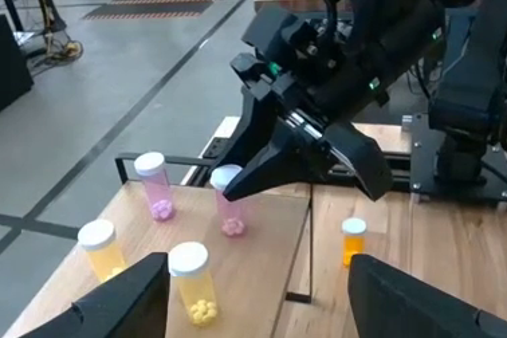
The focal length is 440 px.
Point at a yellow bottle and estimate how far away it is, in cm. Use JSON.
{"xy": [188, 255], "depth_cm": 28.0}
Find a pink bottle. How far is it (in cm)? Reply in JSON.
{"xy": [149, 164], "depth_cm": 37.4}
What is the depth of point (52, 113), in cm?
290.5
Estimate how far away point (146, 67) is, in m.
3.300
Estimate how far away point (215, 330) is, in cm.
30.4
